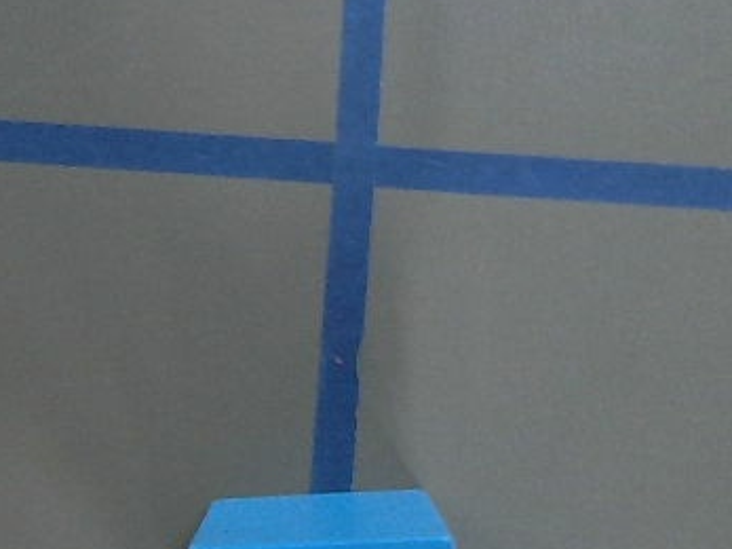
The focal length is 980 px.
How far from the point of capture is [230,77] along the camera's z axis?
23.2 centimetres

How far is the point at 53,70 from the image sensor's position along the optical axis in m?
0.230

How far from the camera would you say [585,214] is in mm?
235

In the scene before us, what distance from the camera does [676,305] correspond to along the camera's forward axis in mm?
236

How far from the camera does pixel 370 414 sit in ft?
0.762

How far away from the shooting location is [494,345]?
23.4 cm

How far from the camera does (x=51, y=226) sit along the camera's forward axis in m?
0.229

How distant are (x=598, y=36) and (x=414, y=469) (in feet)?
0.365

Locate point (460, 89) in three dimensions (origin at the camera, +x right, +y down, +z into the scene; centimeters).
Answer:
(2.2, -4.4, 23.4)

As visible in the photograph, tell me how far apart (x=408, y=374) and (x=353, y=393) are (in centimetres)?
1.4

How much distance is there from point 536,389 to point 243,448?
7.0 centimetres

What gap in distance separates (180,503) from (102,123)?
0.303 ft

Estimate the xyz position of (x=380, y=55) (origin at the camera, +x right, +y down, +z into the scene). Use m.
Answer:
(0.003, -0.052, 0.233)

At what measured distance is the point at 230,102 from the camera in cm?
23.2

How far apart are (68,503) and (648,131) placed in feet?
0.535

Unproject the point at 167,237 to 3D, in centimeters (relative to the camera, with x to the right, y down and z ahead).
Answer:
(-4.7, -0.9, 23.1)

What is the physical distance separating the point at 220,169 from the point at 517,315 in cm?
7.8

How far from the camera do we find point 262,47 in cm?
23.2
